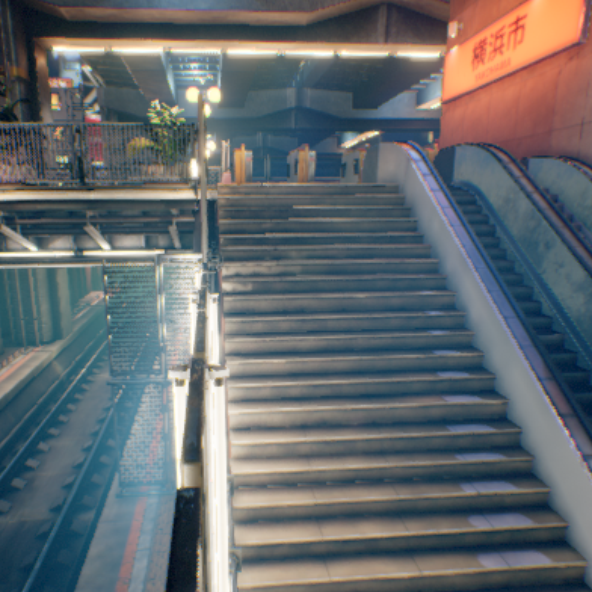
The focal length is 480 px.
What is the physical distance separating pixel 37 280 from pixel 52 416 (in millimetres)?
7134

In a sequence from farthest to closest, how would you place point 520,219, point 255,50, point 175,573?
1. point 255,50
2. point 520,219
3. point 175,573

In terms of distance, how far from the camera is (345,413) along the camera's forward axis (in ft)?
22.2

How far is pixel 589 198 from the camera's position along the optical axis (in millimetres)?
11127

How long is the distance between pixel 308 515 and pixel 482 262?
5048 mm

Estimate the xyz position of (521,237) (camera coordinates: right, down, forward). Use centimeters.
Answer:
(438, -109, 1012)

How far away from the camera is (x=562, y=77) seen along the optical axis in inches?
502

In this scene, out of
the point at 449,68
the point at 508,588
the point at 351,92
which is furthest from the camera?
the point at 351,92

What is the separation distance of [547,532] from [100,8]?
824 inches

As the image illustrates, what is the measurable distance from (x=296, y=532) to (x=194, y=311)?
2836mm

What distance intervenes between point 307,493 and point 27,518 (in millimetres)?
8252

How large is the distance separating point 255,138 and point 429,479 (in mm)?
64696

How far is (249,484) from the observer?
597 centimetres

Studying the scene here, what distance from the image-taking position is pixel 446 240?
353 inches

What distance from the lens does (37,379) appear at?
17363 mm

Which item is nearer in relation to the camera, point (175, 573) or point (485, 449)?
point (175, 573)

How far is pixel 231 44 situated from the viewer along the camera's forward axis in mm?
20692

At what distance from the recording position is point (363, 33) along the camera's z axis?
21407 mm

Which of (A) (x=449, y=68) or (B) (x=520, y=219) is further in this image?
(A) (x=449, y=68)

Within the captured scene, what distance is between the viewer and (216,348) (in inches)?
210

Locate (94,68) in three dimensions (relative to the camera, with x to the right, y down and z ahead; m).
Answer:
(-14.25, -15.77, 33.62)

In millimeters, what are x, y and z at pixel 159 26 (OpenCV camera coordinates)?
(-5649, -10852, 19881)

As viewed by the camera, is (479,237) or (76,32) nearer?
(479,237)
